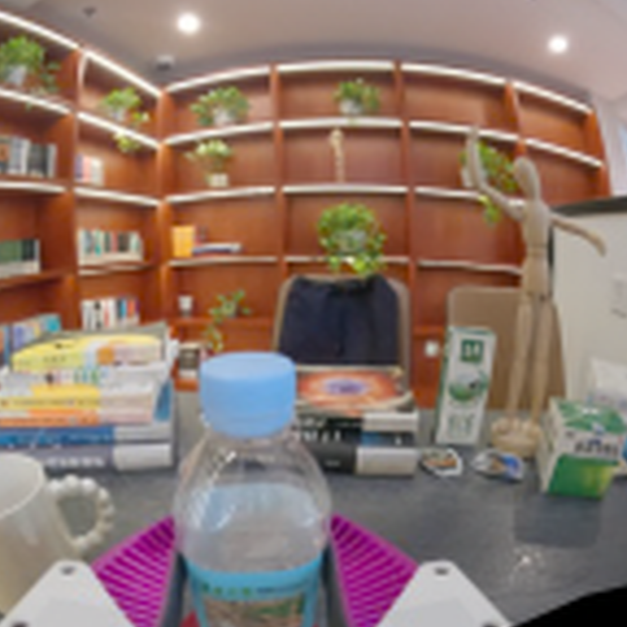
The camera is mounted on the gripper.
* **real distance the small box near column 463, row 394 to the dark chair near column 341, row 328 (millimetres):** 598
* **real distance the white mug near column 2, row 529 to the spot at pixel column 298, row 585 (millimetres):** 159
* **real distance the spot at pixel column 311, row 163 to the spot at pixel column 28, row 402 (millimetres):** 2113
